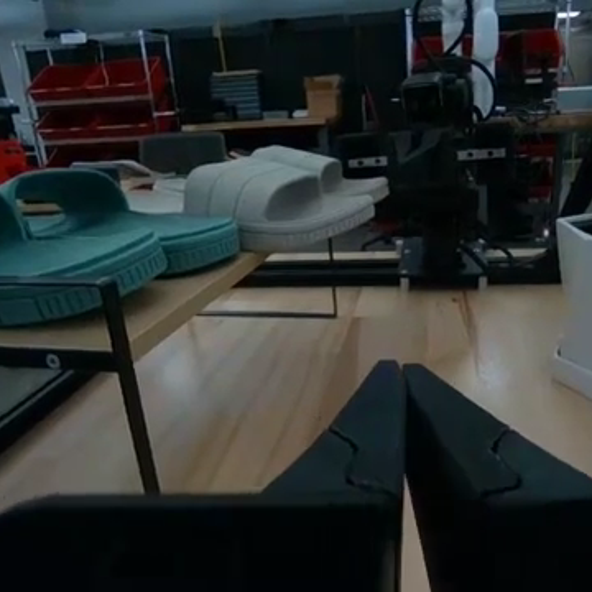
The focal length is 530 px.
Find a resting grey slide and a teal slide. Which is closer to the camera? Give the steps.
Resting grey slide: at (262, 191), depth ≈ 44.1 cm
Teal slide: at (196, 239), depth ≈ 35.5 cm
Comparison: 35.5 < 44.1
Closer to the camera: teal slide
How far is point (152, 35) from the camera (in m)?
5.020
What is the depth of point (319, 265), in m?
0.831
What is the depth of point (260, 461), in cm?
40.1
